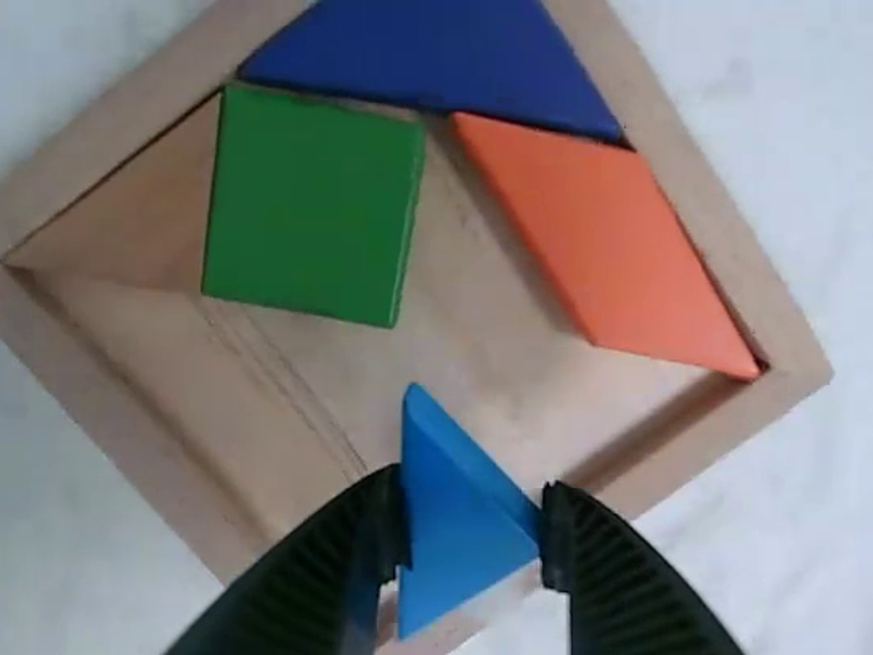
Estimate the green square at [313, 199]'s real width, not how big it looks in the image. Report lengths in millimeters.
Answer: I'd put it at 33 millimeters.
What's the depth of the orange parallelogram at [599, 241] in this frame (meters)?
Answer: About 0.131 meters from the camera.
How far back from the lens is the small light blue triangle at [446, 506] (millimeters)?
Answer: Its depth is about 122 millimeters.
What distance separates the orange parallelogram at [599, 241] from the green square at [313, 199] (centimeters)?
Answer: They're about 5.0 centimeters apart.
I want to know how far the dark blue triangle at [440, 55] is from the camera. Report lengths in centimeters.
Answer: It's about 12.0 centimeters away.
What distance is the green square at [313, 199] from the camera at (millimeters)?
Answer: It's roughly 121 millimeters from the lens.
